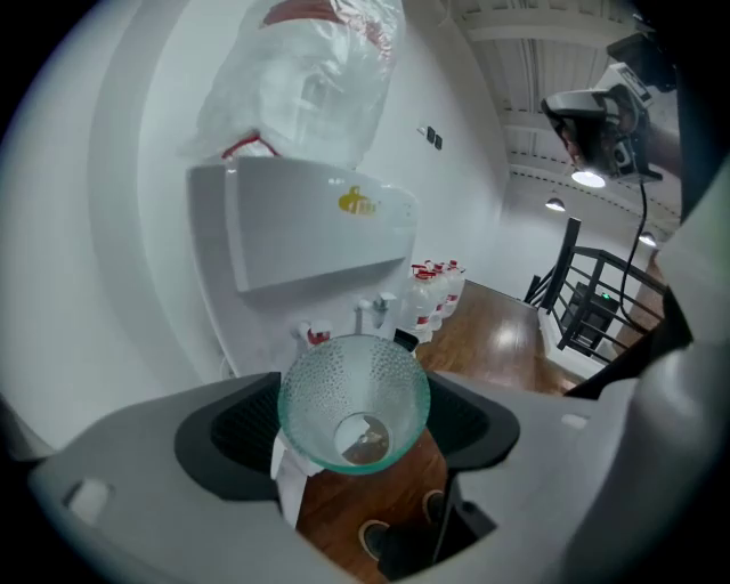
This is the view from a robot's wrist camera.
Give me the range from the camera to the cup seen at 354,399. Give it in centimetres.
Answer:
8.6 centimetres
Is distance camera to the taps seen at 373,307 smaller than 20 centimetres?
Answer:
no
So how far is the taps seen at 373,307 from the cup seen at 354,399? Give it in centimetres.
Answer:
20.8 centimetres
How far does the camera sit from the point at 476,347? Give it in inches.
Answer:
51.1 inches
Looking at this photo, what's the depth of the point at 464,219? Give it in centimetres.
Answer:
169.8 centimetres
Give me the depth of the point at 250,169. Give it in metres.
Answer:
0.093 metres
